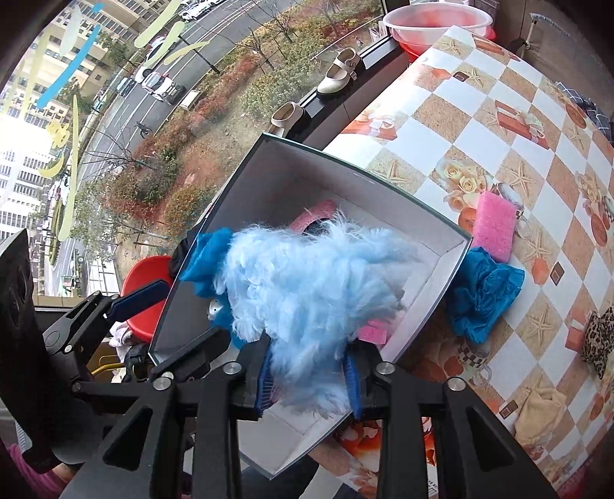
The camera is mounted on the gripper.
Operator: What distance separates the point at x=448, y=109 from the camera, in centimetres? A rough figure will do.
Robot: 23 centimetres
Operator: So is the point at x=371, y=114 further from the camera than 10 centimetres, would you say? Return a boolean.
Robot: True
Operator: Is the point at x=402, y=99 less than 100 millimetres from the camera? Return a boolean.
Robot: False
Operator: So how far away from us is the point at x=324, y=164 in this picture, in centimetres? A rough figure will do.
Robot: 19 centimetres
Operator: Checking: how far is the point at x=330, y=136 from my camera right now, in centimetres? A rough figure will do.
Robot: 84 centimetres
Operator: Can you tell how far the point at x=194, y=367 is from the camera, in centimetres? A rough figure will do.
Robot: 10 centimetres
